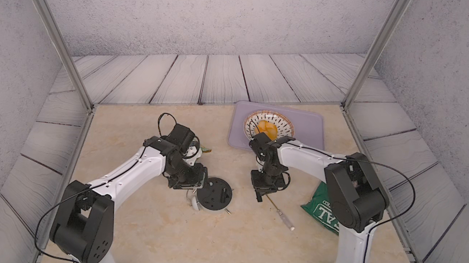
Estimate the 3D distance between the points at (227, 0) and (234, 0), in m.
0.023
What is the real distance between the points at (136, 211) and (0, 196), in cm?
38.4
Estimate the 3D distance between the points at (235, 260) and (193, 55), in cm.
74.2
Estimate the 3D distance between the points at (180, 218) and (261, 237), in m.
0.264
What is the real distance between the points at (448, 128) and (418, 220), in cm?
31.7
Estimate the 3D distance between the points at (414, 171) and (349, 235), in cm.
50.4
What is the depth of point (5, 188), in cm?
74.4
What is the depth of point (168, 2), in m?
0.924
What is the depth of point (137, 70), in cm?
113.0
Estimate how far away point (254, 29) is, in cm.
99.7
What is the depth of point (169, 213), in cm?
91.0
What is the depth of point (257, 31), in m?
1.007
